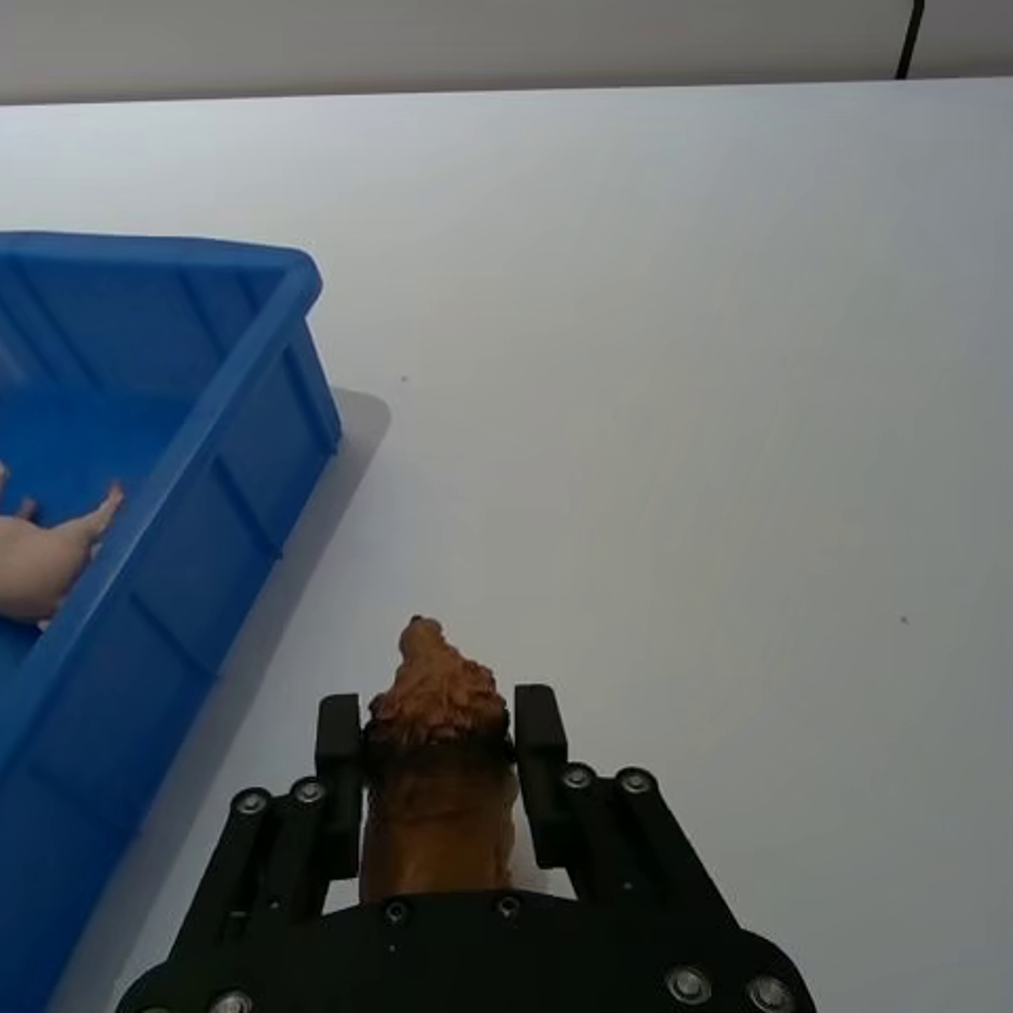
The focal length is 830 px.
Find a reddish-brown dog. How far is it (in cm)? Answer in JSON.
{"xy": [433, 775], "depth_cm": 15.6}
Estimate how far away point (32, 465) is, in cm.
32.8
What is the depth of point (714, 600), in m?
0.24
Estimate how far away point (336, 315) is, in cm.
35.5
